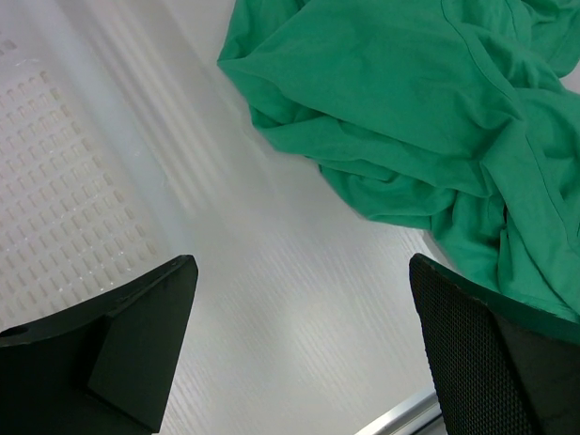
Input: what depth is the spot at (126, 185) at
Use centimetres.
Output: 28.5 cm.
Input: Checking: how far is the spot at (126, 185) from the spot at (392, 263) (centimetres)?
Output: 21.8 cm.
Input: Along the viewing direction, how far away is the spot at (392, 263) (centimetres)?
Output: 29.5 cm.
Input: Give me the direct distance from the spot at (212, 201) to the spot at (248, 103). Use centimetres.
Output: 8.3 cm.
